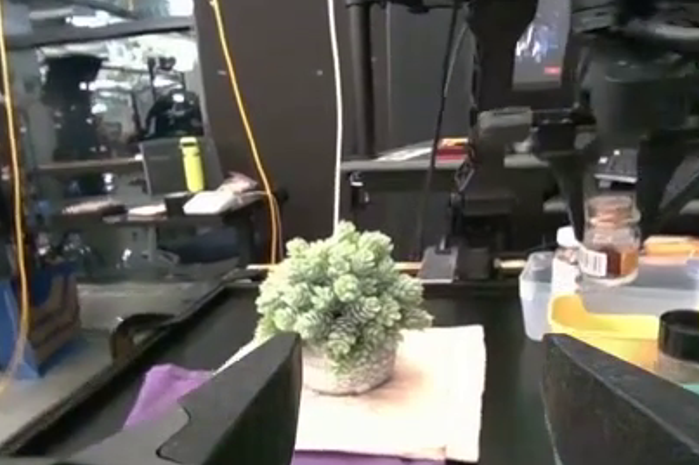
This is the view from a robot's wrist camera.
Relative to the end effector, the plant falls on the left.
